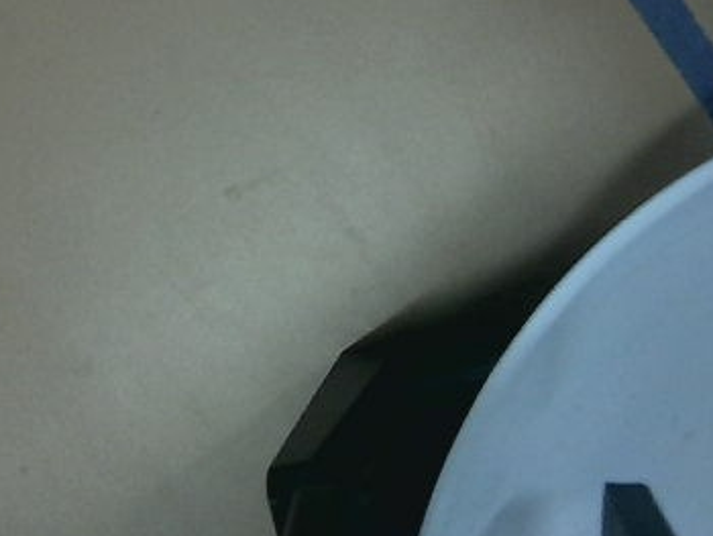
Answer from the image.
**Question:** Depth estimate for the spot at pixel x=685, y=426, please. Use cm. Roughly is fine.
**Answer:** 19 cm

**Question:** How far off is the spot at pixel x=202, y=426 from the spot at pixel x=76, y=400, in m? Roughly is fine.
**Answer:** 0.03 m

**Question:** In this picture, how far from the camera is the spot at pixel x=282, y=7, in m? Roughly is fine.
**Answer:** 0.22 m

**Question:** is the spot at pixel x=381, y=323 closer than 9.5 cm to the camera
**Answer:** No

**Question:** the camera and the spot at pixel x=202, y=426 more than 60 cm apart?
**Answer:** No

